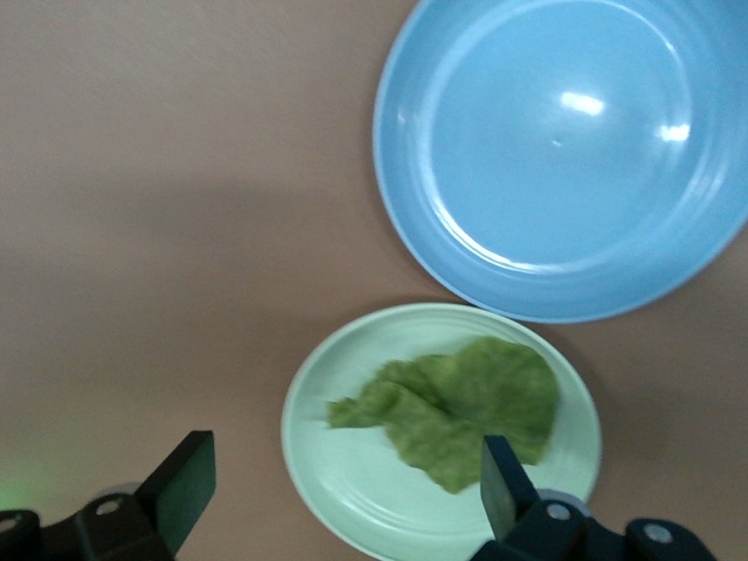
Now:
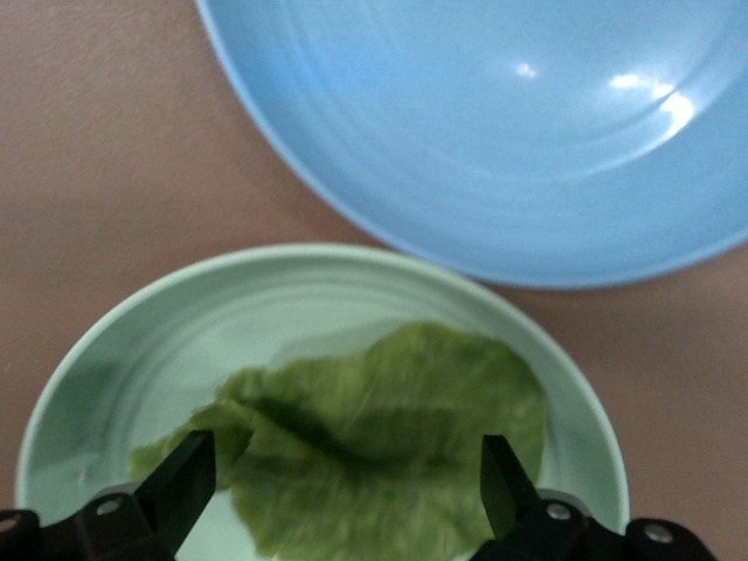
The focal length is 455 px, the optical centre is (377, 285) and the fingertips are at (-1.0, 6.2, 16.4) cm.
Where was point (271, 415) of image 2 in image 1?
[407, 386]
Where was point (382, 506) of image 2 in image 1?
[465, 434]
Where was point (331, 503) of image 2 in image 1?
[439, 432]
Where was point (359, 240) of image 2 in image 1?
[454, 299]
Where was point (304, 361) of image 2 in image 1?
[423, 357]
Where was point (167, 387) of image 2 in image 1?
[350, 370]
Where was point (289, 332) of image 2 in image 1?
[414, 341]
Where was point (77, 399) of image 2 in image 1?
[310, 378]
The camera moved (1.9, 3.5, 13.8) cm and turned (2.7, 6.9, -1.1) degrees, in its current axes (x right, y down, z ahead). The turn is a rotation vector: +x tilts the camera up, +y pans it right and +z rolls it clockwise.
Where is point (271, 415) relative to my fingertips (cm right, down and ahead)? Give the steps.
Same point in image 1: (407, 386)
Lens distortion: small
With the camera's turn undone = (407, 386) rotated by (-2.7, -6.9, 1.1) degrees = (350, 409)
Shift in x = 350 - 271 = 79 px
Pixels from centre = 350 - 377 = -27 px
Depth = (focal length * move right - pixels from centre * move ahead) / shift = (455 * 1.9 - (-27) * 13.8) / 79 = (864.5 - (-372.6)) / 79 = 1237.1 / 79 = 15.7 cm
Right of the camera = (x - centre x) * depth / focal length = (271 - 377) * 15.7 / 455 = -3.7 cm
Down from the camera = (y - centre y) * depth / focal length = (415 - 285) * 15.7 / 455 = 4.5 cm
Offset = (right, down, depth) - fingertips = (-3.7, 4.5, 15.7) - (-1.0, 6.2, 16.4) = (-2.7, -1.7, -0.7) cm
Between the fingers? no
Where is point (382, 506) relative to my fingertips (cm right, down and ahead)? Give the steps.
Same point in image 1: (465, 434)
Lens distortion: small
With the camera's turn undone = (465, 434) rotated by (-2.7, -6.9, 1.1) degrees = (407, 457)
Shift in y = 457 - 506 = -49 px
Pixels from centre = 457 - 285 = 172 px
Depth = (focal length * move down - pixels from centre * move ahead) / shift = (455 * 3.5 - 172 * 13.8) / (-49) = (1592.5 - 2373.6) / (-49) = -781.1 / (-49) = 15.9 cm
Right of the camera = (x - centre x) * depth / focal length = (382 - 377) * 15.9 / 455 = 0.2 cm
Down from the camera = (y - centre y) * depth / focal length = (506 - 285) * 15.9 / 455 = 7.7 cm
Offset = (right, down, depth) - fingertips = (0.2, 7.7, 15.9) - (-1.0, 6.2, 16.4) = (1.2, 1.5, -0.5) cm
Between the fingers? maybe
